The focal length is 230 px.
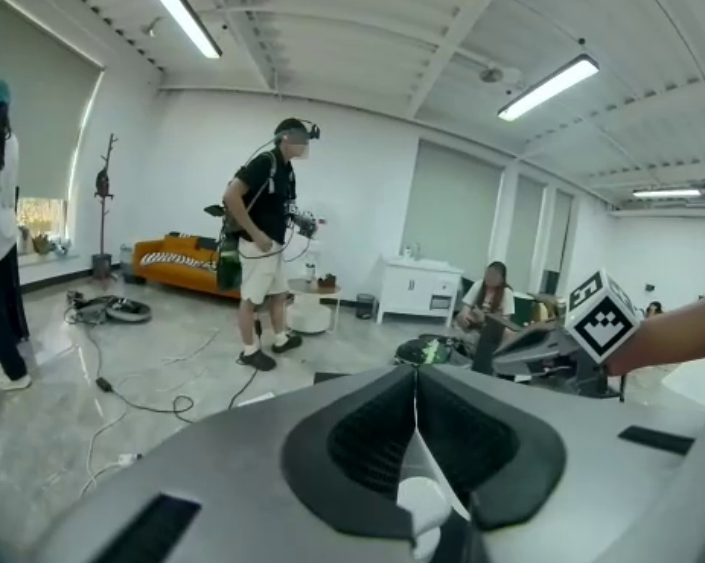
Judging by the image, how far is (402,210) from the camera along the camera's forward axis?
3047mm

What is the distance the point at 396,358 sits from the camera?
195.1 centimetres

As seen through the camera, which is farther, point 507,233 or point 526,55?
point 507,233

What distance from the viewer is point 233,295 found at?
8.450ft

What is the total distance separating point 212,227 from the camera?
3.022m

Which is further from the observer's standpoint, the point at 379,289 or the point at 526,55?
the point at 379,289

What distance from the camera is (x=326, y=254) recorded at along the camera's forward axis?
3128 millimetres

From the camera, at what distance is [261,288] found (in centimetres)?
158.0

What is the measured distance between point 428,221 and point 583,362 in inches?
128.00

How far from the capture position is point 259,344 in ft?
6.026

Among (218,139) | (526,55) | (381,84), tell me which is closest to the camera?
(526,55)

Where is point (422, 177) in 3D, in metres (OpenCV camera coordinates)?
(0.978, -1.526, 3.020)

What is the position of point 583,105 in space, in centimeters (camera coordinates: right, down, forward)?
(234.1, -185.6, 120.3)

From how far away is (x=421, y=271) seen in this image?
9.056 feet

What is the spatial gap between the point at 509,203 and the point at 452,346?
267.7 cm

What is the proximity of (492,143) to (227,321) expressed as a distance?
4.148m

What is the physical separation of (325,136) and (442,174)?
179.1cm

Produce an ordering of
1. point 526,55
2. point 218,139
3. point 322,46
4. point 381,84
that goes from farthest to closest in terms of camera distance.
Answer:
1. point 218,139
2. point 381,84
3. point 322,46
4. point 526,55

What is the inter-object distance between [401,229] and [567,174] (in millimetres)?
3330

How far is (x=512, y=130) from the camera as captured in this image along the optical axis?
231.4 cm

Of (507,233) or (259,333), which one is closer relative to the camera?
(259,333)

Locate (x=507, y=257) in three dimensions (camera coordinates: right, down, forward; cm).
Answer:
(260.6, -35.9, 330.1)

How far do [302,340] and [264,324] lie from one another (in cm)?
50.8
